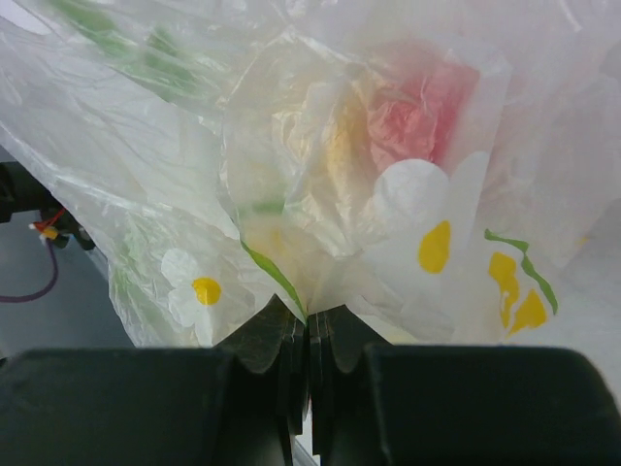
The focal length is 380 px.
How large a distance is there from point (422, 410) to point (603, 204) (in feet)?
0.780

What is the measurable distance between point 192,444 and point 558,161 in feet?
0.813

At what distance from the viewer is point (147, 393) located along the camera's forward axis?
0.109 ft

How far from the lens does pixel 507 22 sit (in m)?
0.210

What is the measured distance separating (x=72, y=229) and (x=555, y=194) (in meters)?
0.533

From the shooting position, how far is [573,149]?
0.213m

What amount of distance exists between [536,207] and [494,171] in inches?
1.30

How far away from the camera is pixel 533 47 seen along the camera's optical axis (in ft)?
0.678

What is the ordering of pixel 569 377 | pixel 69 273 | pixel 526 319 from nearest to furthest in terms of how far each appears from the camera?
pixel 569 377
pixel 526 319
pixel 69 273

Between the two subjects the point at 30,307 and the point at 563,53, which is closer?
the point at 563,53

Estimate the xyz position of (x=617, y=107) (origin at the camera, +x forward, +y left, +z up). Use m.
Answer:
(0.197, -0.161, 0.065)

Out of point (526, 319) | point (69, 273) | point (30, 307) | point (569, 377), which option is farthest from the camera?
point (30, 307)

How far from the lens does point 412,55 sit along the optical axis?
0.211m

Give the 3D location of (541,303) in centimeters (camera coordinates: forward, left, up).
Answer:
(23.4, -14.4, -4.4)

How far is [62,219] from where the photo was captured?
0.505 metres

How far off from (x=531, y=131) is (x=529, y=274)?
83 millimetres

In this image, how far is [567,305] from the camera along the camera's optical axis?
0.234 metres

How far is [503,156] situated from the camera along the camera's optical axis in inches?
8.48

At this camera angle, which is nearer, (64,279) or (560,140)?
(560,140)

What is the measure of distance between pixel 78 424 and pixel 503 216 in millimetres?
234

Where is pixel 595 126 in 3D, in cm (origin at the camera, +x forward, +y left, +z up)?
(20.5, -15.6, 5.7)

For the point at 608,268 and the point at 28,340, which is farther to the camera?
the point at 28,340

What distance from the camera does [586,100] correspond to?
0.674ft
